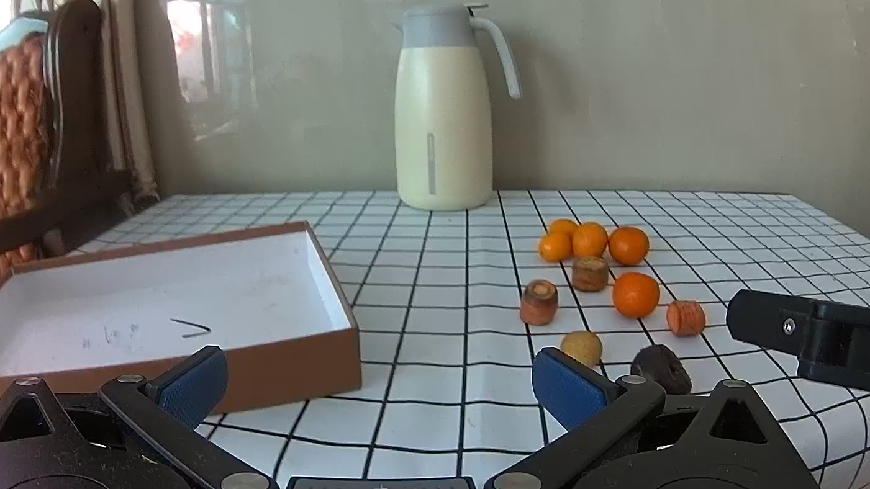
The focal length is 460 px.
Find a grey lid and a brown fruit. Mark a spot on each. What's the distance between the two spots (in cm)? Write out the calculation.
Grey lid: pixel (428, 26), depth ≈ 53.8 cm
Brown fruit: pixel (538, 304), depth ≈ 32.5 cm
Difference in the image plane ≈ 31.8 cm
Depth difference = 53.8 − 32.5 = 21.3 cm
Total distance = √(difference in the image plane² + depth difference²) = √(31.8² + 21.3²) = 38.3 cm
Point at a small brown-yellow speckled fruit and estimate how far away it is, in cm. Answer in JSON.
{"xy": [584, 346], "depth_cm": 26.8}
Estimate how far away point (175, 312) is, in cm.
37.4
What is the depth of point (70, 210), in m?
0.598
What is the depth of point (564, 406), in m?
0.110
